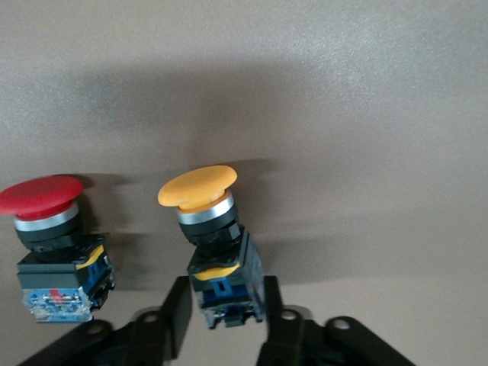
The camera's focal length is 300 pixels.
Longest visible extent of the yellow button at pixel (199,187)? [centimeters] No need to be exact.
Approximately 4 cm.
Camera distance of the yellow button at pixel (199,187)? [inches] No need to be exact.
I'd say 5 in.
